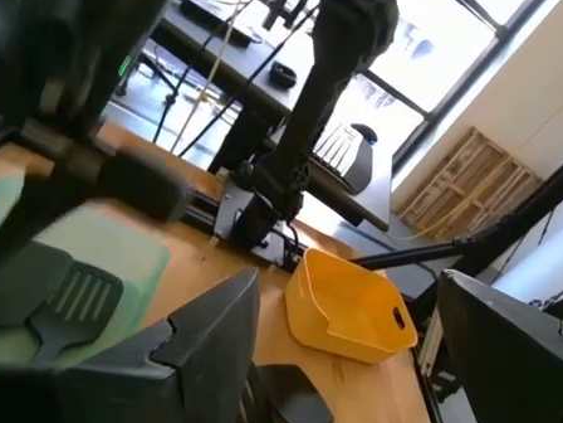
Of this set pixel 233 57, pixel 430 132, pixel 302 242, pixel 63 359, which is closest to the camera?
pixel 63 359

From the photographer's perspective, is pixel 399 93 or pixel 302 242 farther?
pixel 399 93

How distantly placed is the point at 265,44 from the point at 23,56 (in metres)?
1.075

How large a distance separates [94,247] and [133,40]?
1.214 feet

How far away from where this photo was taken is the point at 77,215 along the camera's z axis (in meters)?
0.543

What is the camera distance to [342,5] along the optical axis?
42.9 cm

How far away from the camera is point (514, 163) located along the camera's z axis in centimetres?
326.7

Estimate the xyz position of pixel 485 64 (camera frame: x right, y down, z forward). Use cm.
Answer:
(165.3, -118.6, 317.5)

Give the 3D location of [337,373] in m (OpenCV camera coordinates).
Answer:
(0.083, 0.238, 0.591)

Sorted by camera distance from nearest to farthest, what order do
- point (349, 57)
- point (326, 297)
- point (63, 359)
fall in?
point (63, 359), point (349, 57), point (326, 297)

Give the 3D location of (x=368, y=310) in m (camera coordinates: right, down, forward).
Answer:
(0.156, 0.176, 0.714)

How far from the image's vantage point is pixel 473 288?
8.7 cm

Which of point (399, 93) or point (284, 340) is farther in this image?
point (399, 93)

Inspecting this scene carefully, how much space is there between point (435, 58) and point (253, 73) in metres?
2.947

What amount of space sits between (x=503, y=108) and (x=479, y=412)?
356.3cm

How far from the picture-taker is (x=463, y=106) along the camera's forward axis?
10.524 feet

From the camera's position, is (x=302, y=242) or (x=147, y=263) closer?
(x=147, y=263)

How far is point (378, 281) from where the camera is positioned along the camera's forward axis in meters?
0.704

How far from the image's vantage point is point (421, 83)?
3474 millimetres

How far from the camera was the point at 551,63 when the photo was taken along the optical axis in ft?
9.364

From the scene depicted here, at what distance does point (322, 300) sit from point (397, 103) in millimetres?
3255

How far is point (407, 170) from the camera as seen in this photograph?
354.2 centimetres

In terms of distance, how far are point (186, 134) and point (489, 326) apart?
2712mm
